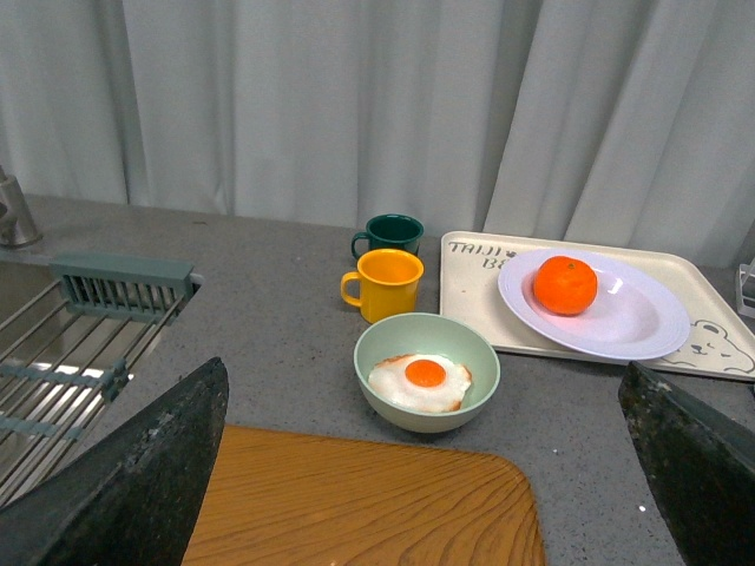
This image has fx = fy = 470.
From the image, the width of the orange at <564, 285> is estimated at seven centimetres.
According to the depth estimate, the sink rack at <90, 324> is sixty-four centimetres from the camera.
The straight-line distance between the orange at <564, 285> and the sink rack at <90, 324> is sixty-two centimetres.
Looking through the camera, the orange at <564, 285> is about fifty-five centimetres away.
